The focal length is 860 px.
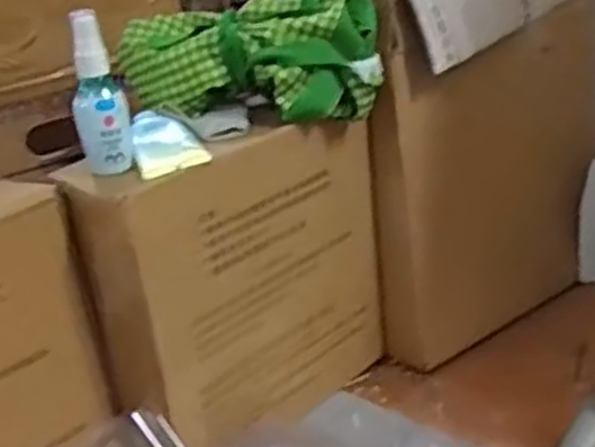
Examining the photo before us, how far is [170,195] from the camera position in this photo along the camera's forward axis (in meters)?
0.643

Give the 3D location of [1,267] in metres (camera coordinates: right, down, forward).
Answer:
(-0.214, 0.032, 0.616)

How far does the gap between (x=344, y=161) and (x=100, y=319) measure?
10.27 inches

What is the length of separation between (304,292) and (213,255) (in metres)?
0.125

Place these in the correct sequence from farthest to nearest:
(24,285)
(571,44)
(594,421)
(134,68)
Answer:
(571,44) > (134,68) > (594,421) > (24,285)

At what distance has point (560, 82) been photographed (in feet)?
3.054

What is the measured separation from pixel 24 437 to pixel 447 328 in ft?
1.415

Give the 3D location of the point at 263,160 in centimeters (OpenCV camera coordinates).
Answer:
(-2.8, -5.2, 70.9)

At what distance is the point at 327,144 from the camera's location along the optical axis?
0.767m

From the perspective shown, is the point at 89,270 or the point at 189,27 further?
the point at 189,27

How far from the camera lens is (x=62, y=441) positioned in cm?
67.4

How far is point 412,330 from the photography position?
86.6cm

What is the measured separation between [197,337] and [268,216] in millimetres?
117

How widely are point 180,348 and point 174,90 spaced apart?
0.227m

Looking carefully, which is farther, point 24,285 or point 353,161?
point 353,161

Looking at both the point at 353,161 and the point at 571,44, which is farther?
the point at 571,44

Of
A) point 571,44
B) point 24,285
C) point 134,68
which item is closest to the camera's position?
point 24,285

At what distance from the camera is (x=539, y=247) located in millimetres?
949

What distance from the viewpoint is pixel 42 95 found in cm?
84.5

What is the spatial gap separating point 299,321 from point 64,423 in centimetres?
22.9

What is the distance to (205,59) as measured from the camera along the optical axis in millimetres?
740

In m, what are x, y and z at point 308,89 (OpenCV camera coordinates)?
(0.009, -0.111, 0.717)

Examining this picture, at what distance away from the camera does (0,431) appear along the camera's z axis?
2.095 ft
